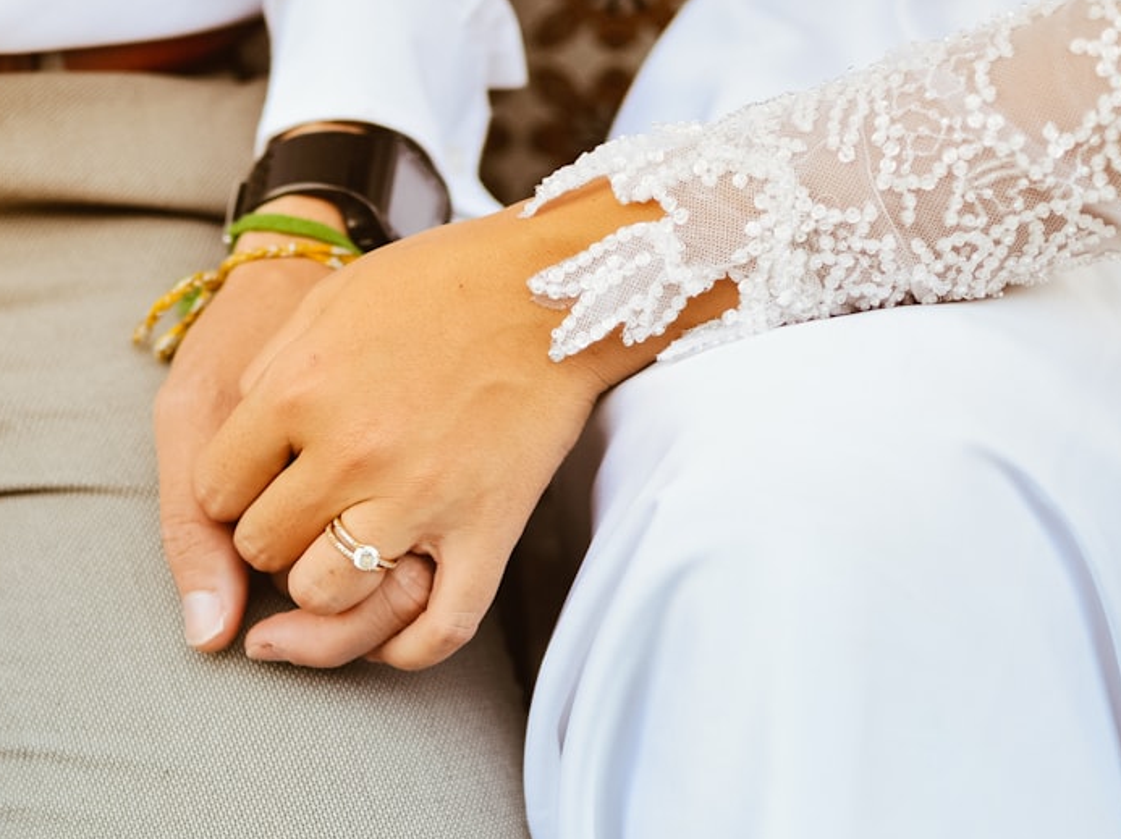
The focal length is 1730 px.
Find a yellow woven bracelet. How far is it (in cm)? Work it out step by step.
Pixel: (212, 283)
Edge pixels: (133, 332), (358, 251)
Apparent span = √((358 - 133)² + (332 - 251)²) = 239 px
True span ≈ 6.6 cm
Distance from the camera = focal length × true span / apparent span = 1730 × 6.6 / 239 = 47.8 cm
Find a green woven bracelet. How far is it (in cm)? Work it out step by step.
Pixel: (290, 228)
Edge pixels: (230, 223), (361, 251)
Apparent span = √((361 - 230)² + (251 - 223)²) = 134 px
True span ≈ 3.7 cm
Distance from the camera = focal length × true span / apparent span = 1730 × 3.7 / 134 = 47.8 cm
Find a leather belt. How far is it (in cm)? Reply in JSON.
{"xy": [99, 59], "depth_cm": 52.3}
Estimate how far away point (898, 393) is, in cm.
36.0
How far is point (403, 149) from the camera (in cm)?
50.2
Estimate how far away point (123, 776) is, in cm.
40.3
